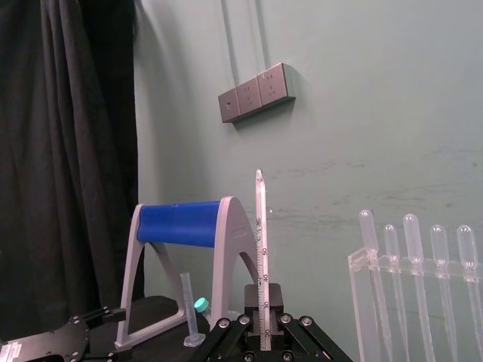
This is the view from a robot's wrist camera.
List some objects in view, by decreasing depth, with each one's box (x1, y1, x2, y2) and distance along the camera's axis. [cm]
1. black curtain: [0, 0, 137, 339]; 97.5 cm
2. grey wall power socket: [219, 63, 295, 123]; 76.8 cm
3. clear acrylic rack: [348, 210, 483, 362]; 60.1 cm
4. plastic dropper pipette: [180, 272, 205, 347]; 56.8 cm
5. blue and white stand: [115, 197, 258, 348]; 40.9 cm
6. plastic dropper pipette: [359, 210, 393, 362]; 34.0 cm
7. plastic dropper pipette: [384, 225, 410, 362]; 33.0 cm
8. plastic dropper pipette: [404, 214, 435, 362]; 31.1 cm
9. plastic dropper pipette: [430, 225, 458, 362]; 29.4 cm
10. plastic dropper pipette: [457, 225, 483, 360]; 27.8 cm

